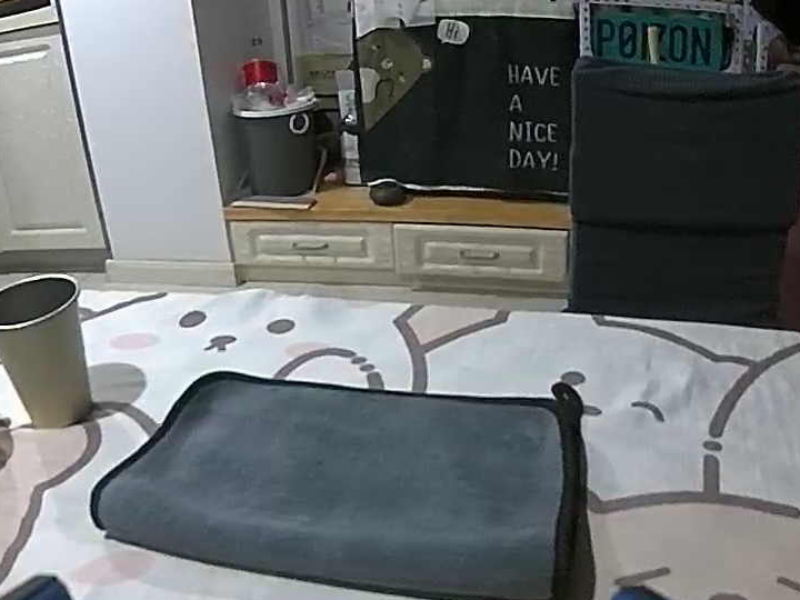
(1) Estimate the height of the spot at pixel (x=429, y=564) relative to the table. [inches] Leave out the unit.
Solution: 0.7
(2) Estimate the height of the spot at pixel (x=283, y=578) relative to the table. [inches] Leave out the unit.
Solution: 0.0
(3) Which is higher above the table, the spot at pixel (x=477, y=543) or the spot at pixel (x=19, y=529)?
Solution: spot at pixel (x=477, y=543)
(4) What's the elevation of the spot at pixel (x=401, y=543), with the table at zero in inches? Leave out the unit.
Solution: 0.9
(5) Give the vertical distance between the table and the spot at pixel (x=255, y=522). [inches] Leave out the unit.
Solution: 0.9
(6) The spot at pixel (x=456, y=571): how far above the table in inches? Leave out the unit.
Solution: 0.7
